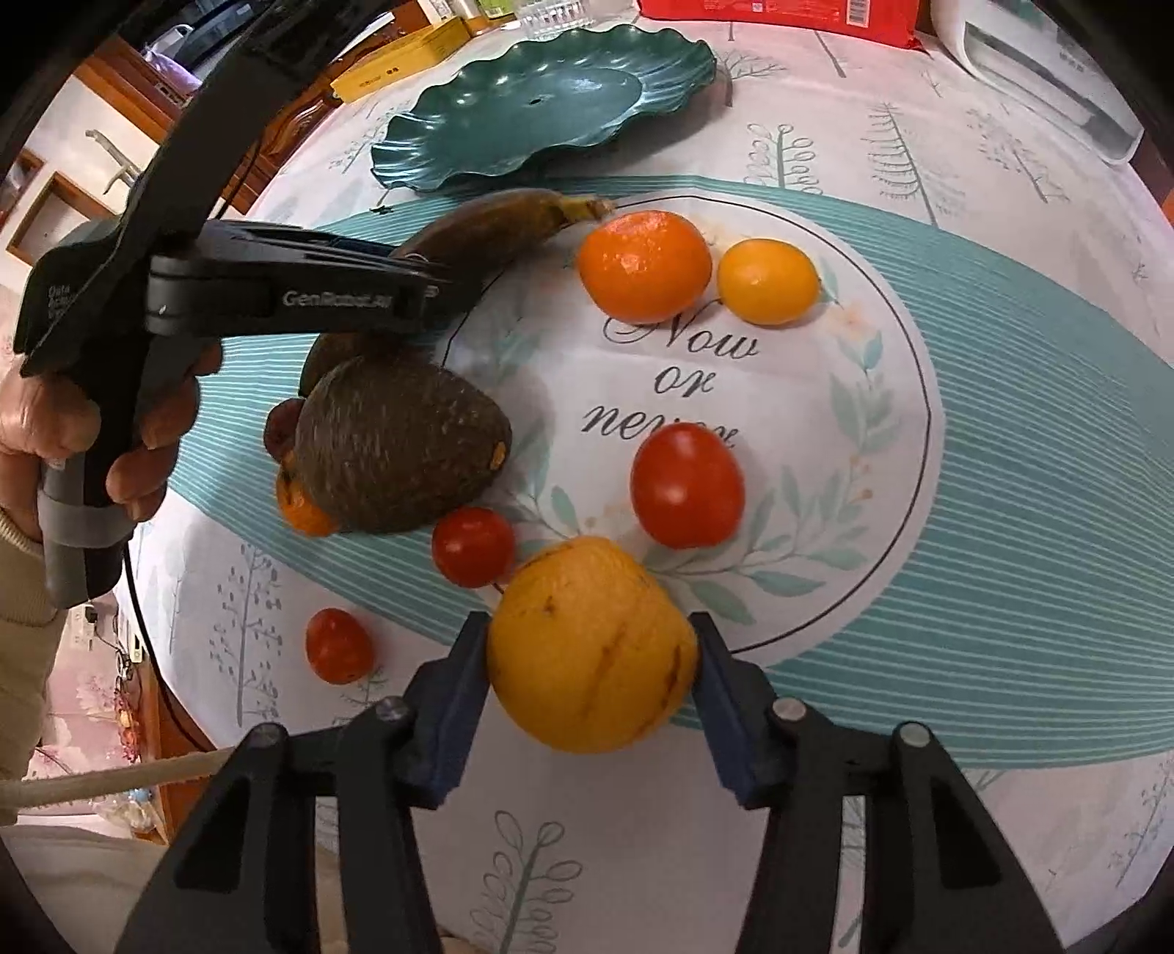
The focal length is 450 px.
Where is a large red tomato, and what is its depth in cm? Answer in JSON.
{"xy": [686, 483], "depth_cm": 11.8}
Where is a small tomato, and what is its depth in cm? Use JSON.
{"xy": [473, 545], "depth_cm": 13.6}
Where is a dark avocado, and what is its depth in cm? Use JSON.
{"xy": [400, 444], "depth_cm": 12.5}
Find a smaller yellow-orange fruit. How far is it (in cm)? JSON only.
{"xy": [767, 281], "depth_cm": 12.6}
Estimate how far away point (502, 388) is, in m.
0.170
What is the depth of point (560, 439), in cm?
15.9
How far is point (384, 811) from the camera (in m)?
0.049
